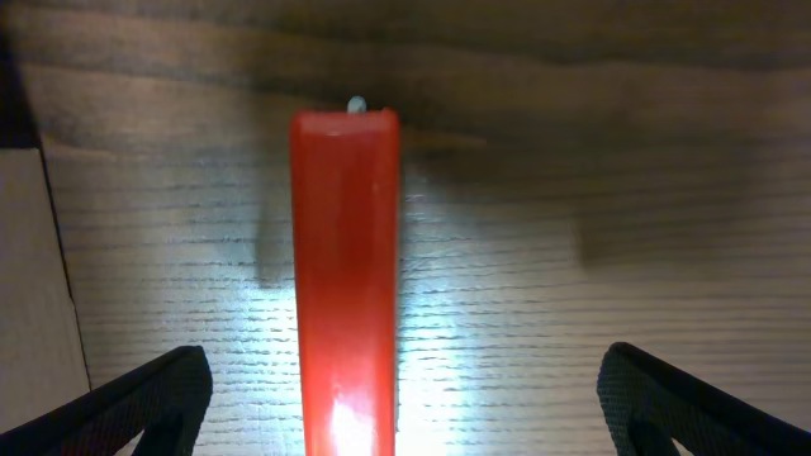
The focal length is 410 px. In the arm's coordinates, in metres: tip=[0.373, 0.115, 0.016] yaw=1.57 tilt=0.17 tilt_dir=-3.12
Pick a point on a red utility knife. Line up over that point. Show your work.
Red utility knife: at (345, 157)
Going straight down, the gripper lands at: (400, 377)
Gap right in the picture ≈ -0.011 m
Gap up in the picture ≈ 0.051 m
Picture right, in the arm's axes = (cos(yaw), sin(yaw)) = (cos(1.57), sin(1.57)) = (0.001, 1.000)
Picture up, in the arm's axes = (-sin(yaw), cos(yaw)) = (-1.000, 0.001)
Move = gap right × picture right + gap up × picture up = -0.011 × (0.001, 1.000) + 0.051 × (-1.000, 0.001) = (-0.051, -0.011) m
New position = tip + move = (0.373, 0.115) + (-0.051, -0.011) = (0.322, 0.104) m
Length of the move = √((-0.051)² + (-0.011)²) = 0.052 m
Lined up already (within 0.02 m)? 0.052 ≥ 0.02, so no
